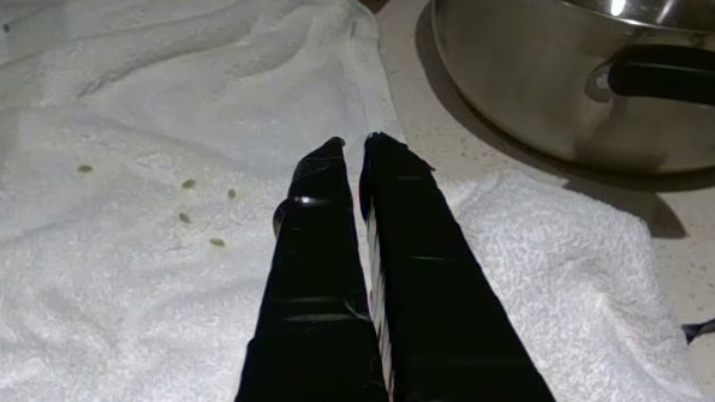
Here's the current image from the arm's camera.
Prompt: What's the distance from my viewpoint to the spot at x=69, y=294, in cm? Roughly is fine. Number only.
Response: 37

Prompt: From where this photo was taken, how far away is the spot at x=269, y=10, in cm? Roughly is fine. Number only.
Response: 55

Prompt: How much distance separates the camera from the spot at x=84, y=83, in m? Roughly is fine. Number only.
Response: 0.49

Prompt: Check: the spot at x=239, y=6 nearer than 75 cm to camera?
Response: yes

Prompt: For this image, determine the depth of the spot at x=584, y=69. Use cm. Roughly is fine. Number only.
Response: 41

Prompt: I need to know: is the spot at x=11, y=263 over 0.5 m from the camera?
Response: no

